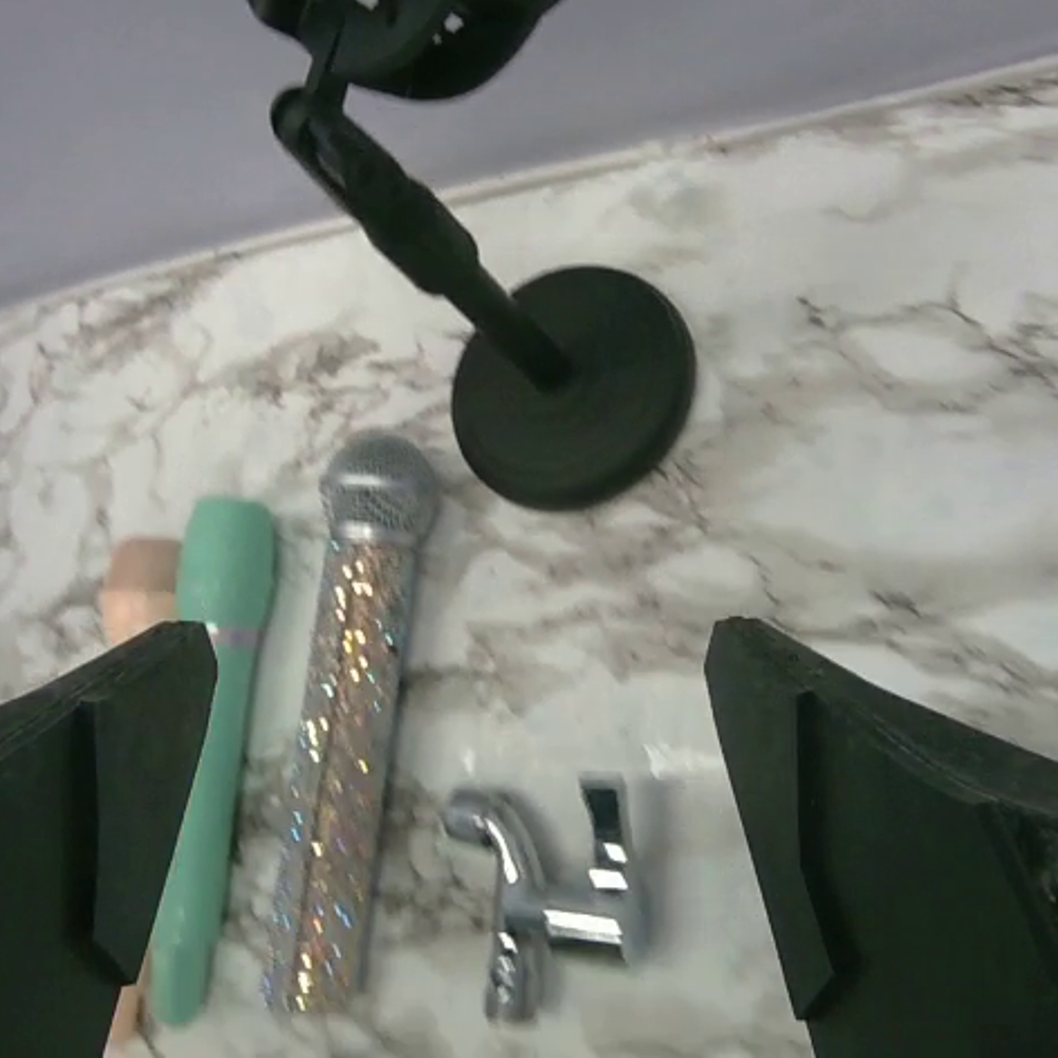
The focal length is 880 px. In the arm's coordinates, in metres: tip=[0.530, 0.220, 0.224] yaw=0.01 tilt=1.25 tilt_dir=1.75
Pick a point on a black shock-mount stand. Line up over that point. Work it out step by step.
Black shock-mount stand: at (574, 375)
Spot straight below the gripper: (733, 743)
Gap right in the image ~ -0.046 m
Gap up in the image ~ 0.148 m
Image right, in the arm's axes = (cos(yaw), sin(yaw)) = (cos(0.01), sin(0.01)) = (1.000, 0.010)
Image up, in the arm's axes = (-sin(yaw), cos(yaw)) = (-0.010, 1.000)
Move = gap right * image right + gap up * image up = -0.046 * (1.000, 0.010) + 0.148 * (-0.010, 1.000) = (-0.047, 0.148) m
New position = tip + move = (0.530, 0.220) + (-0.047, 0.148) = (0.483, 0.368) m
Length of the move = sqrt((-0.047)**2 + 0.148**2) = 0.155 m
Lined up before the move (within 0.02 m)? 0.155 >= 0.02, so no
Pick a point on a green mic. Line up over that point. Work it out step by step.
Green mic: at (227, 554)
Spot straight below the gripper: (733, 743)
Gap right in the image ~ -0.214 m
Gap up in the image ~ 0.092 m
Image right, in the arm's axes = (cos(yaw), sin(yaw)) = (cos(0.01), sin(0.01)) = (1.000, 0.010)
Image up, in the arm's axes = (-sin(yaw), cos(yaw)) = (-0.010, 1.000)
Move = gap right * image right + gap up * image up = -0.214 * (1.000, 0.010) + 0.092 * (-0.010, 1.000) = (-0.215, 0.090) m
New position = tip + move = (0.530, 0.220) + (-0.215, 0.090) = (0.315, 0.310) m
Length of the move = sqrt((-0.215)**2 + 0.090**2) = 0.233 m
Lined up before the move (within 0.02 m)? 0.233 >= 0.02, so no
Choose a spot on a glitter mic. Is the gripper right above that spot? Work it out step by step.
Glitter mic: at (377, 487)
Spot straight below the gripper: (733, 743)
Gap right in the image ~ -0.124 m
Gap up in the image ~ 0.105 m
Image right, in the arm's axes = (cos(yaw), sin(yaw)) = (cos(0.01), sin(0.01)) = (1.000, 0.010)
Image up, in the arm's axes = (-sin(yaw), cos(yaw)) = (-0.010, 1.000)
Move = gap right * image right + gap up * image up = -0.124 * (1.000, 0.010) + 0.105 * (-0.010, 1.000) = (-0.125, 0.104) m
New position = tip + move = (0.530, 0.220) + (-0.125, 0.104) = (0.405, 0.324) m
Length of the move = sqrt((-0.125)**2 + 0.104**2) = 0.163 m
Lined up (within 0.02 m)? 0.163 >= 0.02, so no
